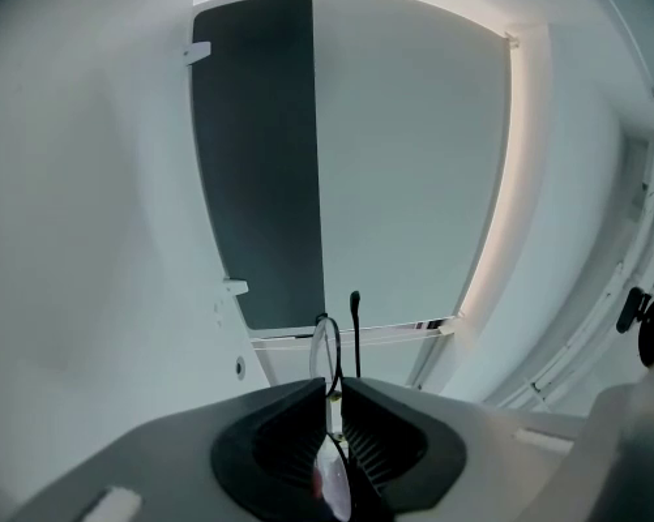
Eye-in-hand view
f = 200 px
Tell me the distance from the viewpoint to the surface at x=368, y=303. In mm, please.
818 mm
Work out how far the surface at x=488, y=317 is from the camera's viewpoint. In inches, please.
29.2 in
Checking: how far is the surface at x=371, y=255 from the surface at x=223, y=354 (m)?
0.567 m
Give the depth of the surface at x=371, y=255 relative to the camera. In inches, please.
28.1 in
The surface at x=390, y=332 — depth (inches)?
42.3 in
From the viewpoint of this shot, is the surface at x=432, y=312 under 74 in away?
Yep
